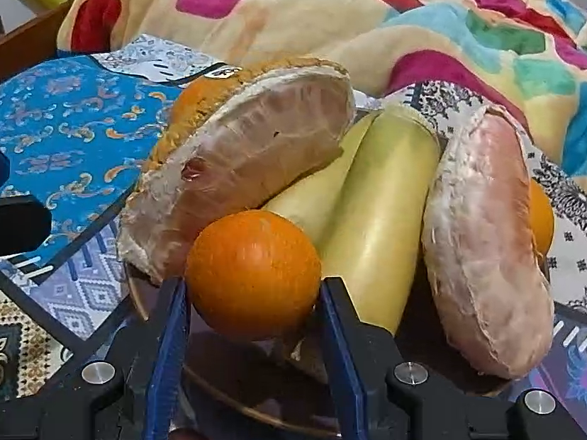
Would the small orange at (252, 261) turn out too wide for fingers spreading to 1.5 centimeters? yes
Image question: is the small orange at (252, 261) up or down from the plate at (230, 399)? up
